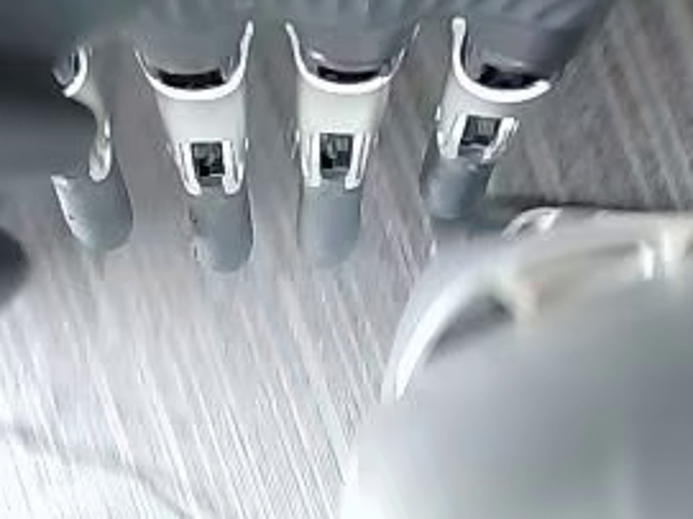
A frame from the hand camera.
Operator: Along the viewing direction, how far away is the point at 118,397 (inches)?
Robot: about 28.4 in
Operator: Along the viewing direction, how far away is the point at 586,412 (inches)?
Robot: about 5.6 in
Operator: Along the viewing direction, how far away is the point at 638,147 (inches)?
Robot: about 24.8 in
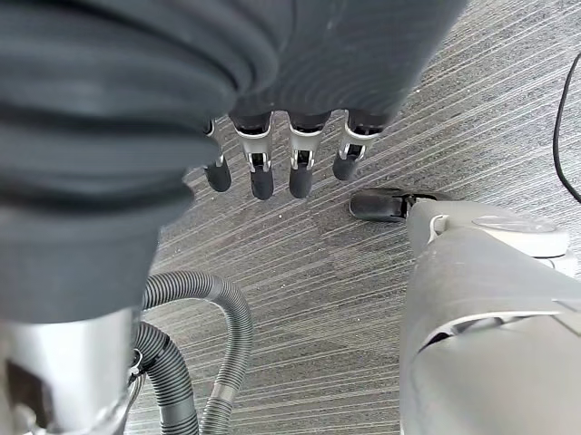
Operator: Along the viewing direction, how far away is the point at 246,99 (inches)?
Robot: about 2.9 in
Operator: Along the viewing direction, how far away is the point at 481,26 (inches)?
Robot: about 18.9 in
Operator: Along the viewing direction, how far away is the point at 86,334 (inches)?
Robot: about 3.0 in
